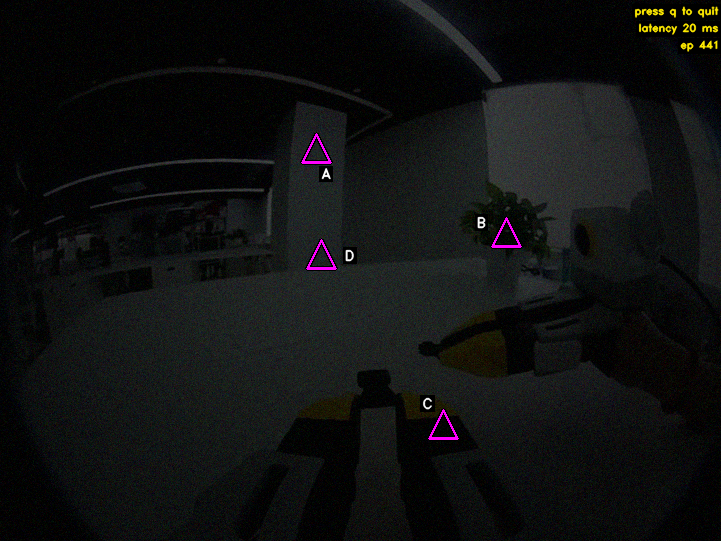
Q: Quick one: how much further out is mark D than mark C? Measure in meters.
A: 2.34
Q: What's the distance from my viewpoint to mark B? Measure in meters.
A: 0.68
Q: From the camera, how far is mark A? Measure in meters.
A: 2.11
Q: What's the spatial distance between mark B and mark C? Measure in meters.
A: 0.77
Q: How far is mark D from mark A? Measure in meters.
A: 1.12
